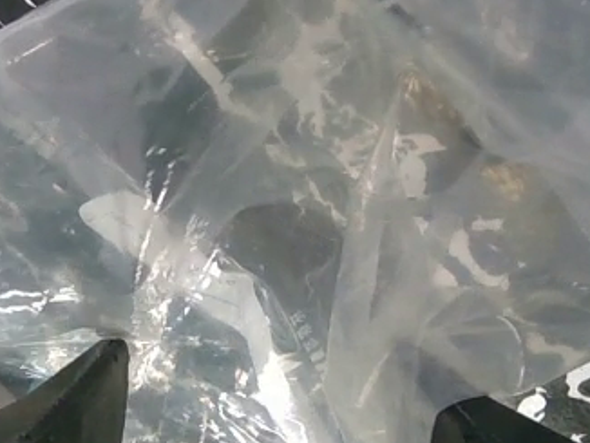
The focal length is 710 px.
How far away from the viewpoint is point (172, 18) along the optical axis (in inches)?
6.75

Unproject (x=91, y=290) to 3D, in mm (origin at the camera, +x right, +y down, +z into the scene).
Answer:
(-56, 19, 190)

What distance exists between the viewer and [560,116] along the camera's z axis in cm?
15.3

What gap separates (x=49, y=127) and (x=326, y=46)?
7.9 centimetres

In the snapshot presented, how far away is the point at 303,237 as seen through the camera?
0.188 m

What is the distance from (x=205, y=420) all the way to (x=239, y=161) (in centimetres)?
7.3

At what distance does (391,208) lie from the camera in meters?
0.180

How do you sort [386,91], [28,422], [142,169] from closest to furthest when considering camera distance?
[28,422]
[386,91]
[142,169]

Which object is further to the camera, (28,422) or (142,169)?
(142,169)

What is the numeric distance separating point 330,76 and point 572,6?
54 millimetres

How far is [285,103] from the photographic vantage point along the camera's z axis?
174mm

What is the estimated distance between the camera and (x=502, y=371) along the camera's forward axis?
19.6 centimetres

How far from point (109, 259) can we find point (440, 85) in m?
0.097

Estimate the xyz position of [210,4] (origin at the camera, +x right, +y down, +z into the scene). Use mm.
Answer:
(-20, -50, 166)

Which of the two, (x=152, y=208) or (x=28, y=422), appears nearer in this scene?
(x=28, y=422)

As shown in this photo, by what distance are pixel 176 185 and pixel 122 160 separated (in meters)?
0.016

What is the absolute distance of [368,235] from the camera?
0.606ft

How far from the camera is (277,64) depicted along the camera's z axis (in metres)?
0.170

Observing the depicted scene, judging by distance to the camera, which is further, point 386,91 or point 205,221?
point 205,221

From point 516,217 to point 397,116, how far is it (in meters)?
0.038

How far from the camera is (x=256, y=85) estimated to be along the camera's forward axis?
174 millimetres

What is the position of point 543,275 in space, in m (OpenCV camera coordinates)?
(0.061, 0.014, 0.177)

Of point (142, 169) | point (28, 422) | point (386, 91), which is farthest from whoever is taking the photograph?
point (142, 169)
